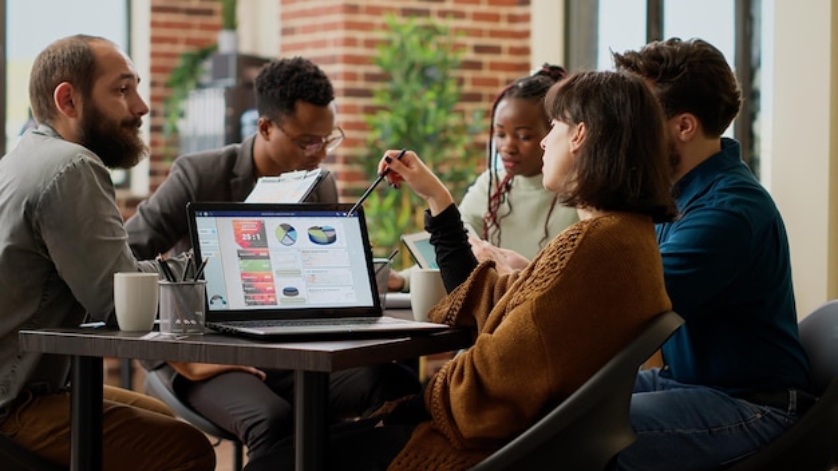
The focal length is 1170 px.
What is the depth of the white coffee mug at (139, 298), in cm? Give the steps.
Opposite edges: (136, 272), (136, 332)
True size across the view ≈ 10.7 cm
Apparent size = 332 - 272 = 60 px
Depth = focal length × true size / apparent size = 1170 × 10.7 / 60 = 208.7 cm
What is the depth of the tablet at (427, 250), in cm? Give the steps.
Opposite edges: (409, 252), (477, 236)
True size across the view ≈ 15.6 cm
Apparent size = √((477 - 409)² + (252 - 236)²) = 70 px
Depth = focal length × true size / apparent size = 1170 × 15.6 / 70 = 260.7 cm
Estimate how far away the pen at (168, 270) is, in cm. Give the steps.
Opposite edges: (158, 255), (173, 282)
True size across the view ≈ 5.4 cm
Apparent size = √((173 - 158)² + (282 - 255)²) = 31 px
Depth = focal length × true size / apparent size = 1170 × 5.4 / 31 = 203.8 cm
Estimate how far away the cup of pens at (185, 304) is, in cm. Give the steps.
Opposite edges: (182, 281), (182, 335)
True size across the view ≈ 9.6 cm
Apparent size = 335 - 281 = 54 px
Depth = focal length × true size / apparent size = 1170 × 9.6 / 54 = 208.0 cm
